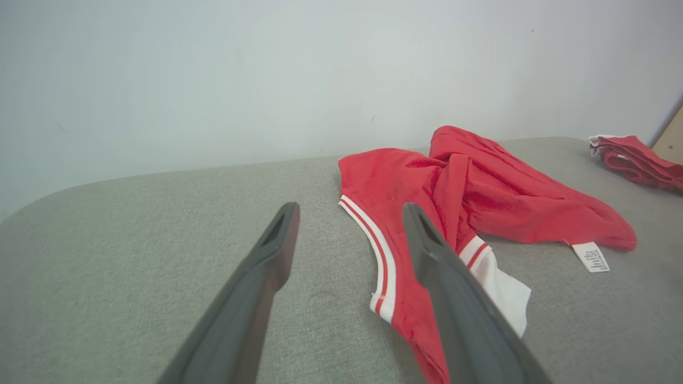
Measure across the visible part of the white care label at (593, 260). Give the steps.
Physical span ≈ 3.0 cm
Edge pixels: (583, 243), (600, 271)
Apparent span = √((600 − 583)² + (271 − 243)²) = 33 px
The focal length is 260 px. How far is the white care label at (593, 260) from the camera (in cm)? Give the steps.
Distance = focal length × physical span ÷ apparent span = 260 × 3.0 ÷ 33 = 23.6 cm
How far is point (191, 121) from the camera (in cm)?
49.9
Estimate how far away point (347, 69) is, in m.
0.529
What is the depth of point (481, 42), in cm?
57.5
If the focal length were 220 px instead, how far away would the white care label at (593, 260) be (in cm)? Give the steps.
Distance = focal length × physical span ÷ apparent span = 220 × 3.0 ÷ 33 = 20.0 cm
